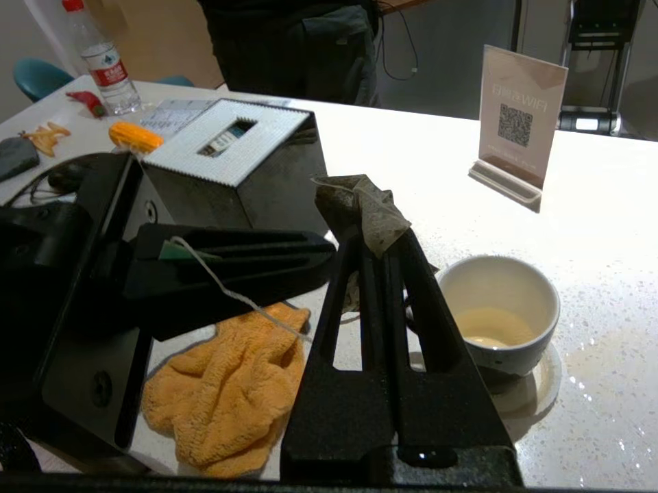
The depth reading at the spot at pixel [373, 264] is eleven centimetres.
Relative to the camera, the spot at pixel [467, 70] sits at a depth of one hundred fifty-two centimetres.
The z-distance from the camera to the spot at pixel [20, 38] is one hundred seventy-three centimetres.
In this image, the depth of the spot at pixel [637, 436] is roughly thirty-two centimetres.
